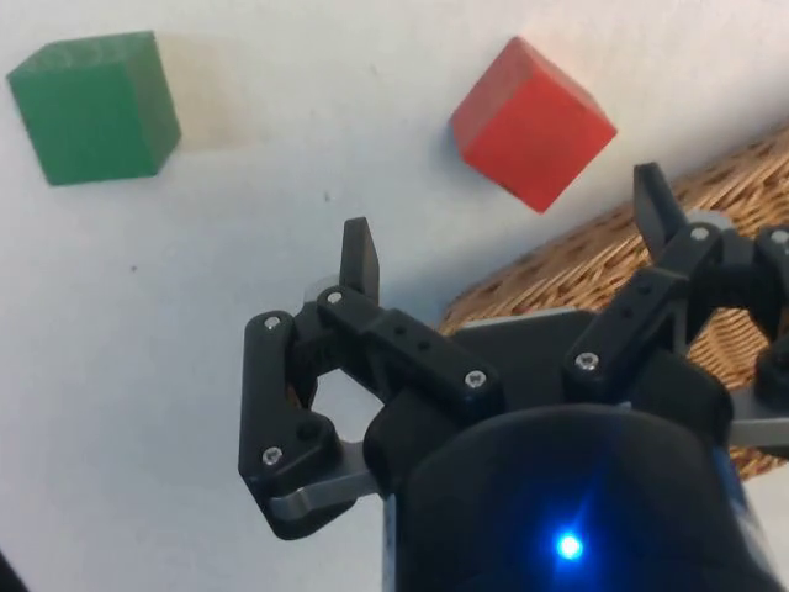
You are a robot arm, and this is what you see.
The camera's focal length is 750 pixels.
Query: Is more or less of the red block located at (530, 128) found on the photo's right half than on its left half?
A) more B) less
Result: A) more
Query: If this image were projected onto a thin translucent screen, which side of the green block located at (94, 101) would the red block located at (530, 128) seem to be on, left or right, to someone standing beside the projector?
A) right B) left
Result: A) right
